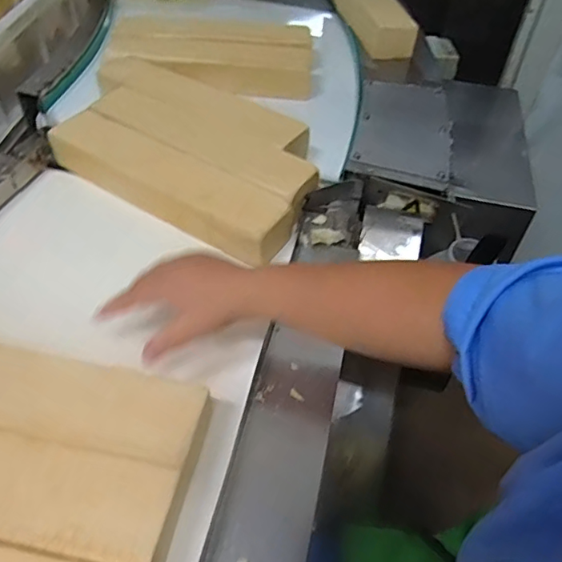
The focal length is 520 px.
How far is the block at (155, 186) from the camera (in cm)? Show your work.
Opposite edges: (59, 124), (286, 243)
True span: about 33.4 cm
Apparent span = sqrt((286 - 59)^2 + (243 - 124)^2) = 256 px
Depth = focal length * true span / apparent span = 520 * 33.4 / 256 = 67.8 cm
